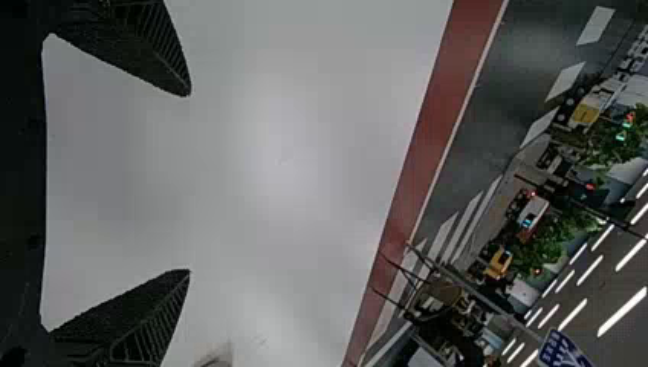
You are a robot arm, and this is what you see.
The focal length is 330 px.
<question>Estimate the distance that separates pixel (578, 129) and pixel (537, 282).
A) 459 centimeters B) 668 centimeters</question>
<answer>A</answer>
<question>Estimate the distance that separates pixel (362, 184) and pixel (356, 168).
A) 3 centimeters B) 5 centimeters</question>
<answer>B</answer>
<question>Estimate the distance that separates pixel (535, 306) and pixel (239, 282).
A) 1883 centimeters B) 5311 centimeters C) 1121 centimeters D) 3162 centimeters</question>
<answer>C</answer>
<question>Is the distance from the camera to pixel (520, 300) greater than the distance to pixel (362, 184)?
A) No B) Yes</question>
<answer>B</answer>
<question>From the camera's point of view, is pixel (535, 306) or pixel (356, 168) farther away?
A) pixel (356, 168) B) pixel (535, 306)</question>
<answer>B</answer>
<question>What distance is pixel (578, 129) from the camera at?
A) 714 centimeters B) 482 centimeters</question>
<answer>A</answer>
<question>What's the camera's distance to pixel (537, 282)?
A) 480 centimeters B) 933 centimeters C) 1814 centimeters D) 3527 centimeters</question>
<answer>B</answer>
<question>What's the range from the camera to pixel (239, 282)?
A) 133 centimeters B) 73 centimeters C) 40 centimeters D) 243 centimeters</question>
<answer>C</answer>
